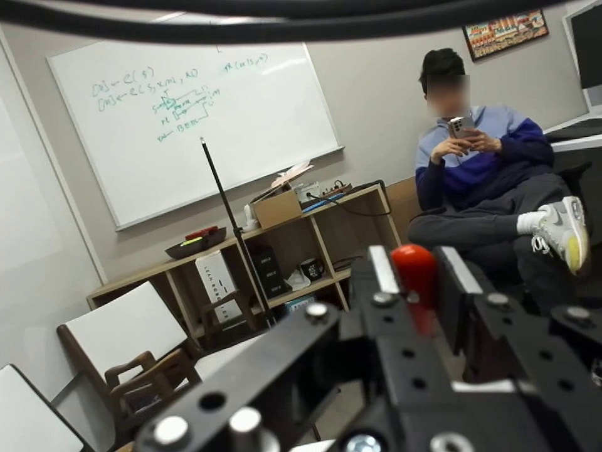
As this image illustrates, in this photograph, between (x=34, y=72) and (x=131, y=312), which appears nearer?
(x=131, y=312)

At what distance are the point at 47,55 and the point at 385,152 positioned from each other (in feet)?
5.37

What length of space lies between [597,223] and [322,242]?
5.394 ft

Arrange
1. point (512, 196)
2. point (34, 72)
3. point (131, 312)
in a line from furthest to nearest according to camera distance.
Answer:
point (34, 72)
point (131, 312)
point (512, 196)

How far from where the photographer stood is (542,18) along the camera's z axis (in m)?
2.39

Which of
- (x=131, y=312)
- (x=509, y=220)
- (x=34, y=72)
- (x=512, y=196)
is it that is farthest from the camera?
(x=34, y=72)

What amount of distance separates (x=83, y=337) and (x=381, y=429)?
1.78 metres

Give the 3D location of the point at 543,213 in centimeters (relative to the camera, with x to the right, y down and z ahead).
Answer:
(72.5, -3.9, 133.6)

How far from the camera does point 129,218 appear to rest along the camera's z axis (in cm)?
222.8

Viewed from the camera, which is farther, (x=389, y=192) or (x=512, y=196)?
(x=389, y=192)

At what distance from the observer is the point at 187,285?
212.2 cm

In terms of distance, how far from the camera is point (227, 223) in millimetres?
2259

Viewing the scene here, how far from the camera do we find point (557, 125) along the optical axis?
2371mm

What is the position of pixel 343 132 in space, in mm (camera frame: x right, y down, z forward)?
(216, -470, 2294)

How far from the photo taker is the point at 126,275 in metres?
2.24

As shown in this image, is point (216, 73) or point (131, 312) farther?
point (216, 73)

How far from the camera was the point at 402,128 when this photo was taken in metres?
2.31

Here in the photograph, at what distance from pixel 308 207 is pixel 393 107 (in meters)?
0.73

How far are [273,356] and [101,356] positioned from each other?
1.74 m

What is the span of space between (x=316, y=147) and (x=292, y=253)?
542 millimetres

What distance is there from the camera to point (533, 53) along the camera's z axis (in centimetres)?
236.0

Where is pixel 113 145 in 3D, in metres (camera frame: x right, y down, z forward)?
(-0.873, -0.374, 2.199)

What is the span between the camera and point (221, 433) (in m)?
0.08
